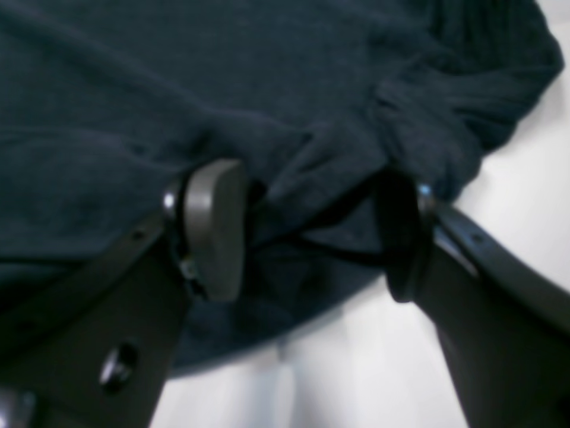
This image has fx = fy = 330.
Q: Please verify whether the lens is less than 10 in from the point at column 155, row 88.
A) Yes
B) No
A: A)
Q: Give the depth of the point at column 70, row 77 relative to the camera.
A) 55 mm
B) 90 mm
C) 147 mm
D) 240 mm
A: C)
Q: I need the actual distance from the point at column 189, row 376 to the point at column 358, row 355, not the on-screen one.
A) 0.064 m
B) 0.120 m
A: A)
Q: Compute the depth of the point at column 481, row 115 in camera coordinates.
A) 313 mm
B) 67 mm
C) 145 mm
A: C)
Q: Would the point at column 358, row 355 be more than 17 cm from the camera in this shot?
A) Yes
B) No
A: B)
